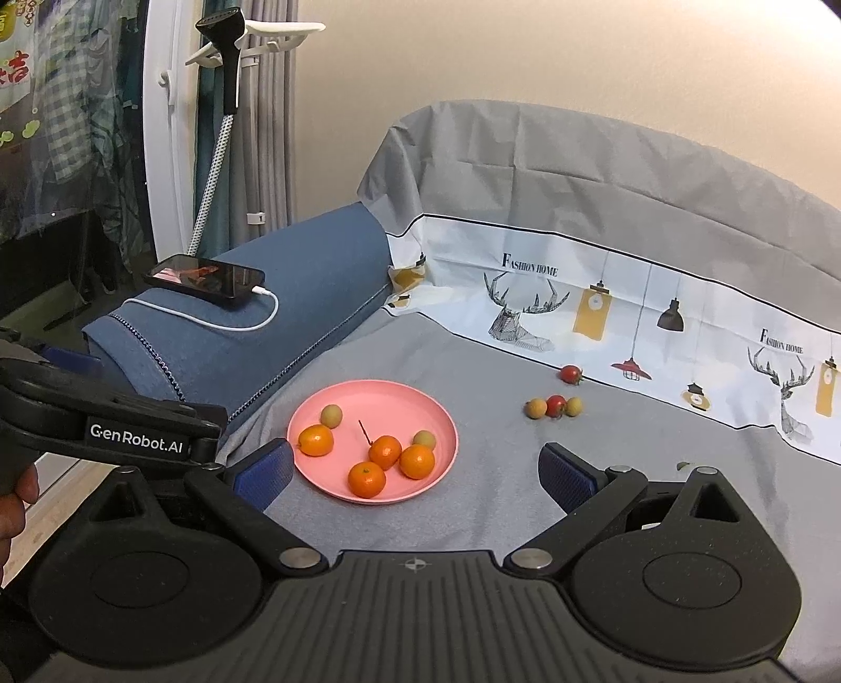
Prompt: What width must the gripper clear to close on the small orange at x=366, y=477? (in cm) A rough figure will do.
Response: 4 cm.

